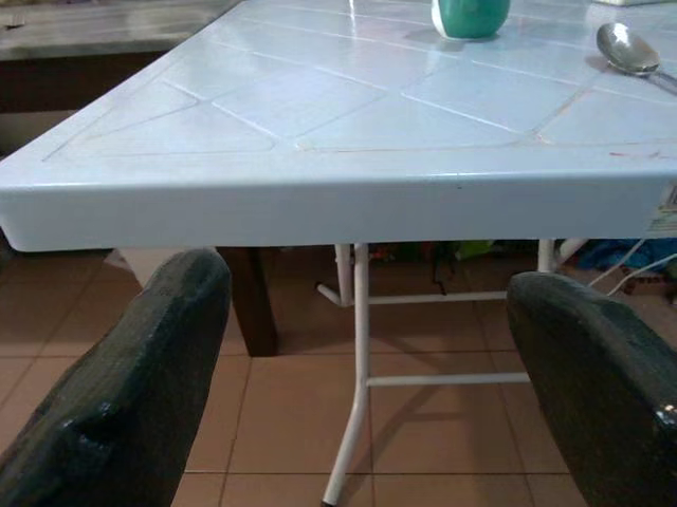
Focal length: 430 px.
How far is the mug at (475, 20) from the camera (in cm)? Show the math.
Actual size: about 7.3 cm
Edges: (432, 20), (506, 20)
Size in the image = 506 - 432 = 74 px
Distance = focal length * actual size / size in the image = 430 * 7.3 / 74 = 42.4 cm
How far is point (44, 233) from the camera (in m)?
0.23
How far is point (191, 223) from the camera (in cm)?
23.1
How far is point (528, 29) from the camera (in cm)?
45.4
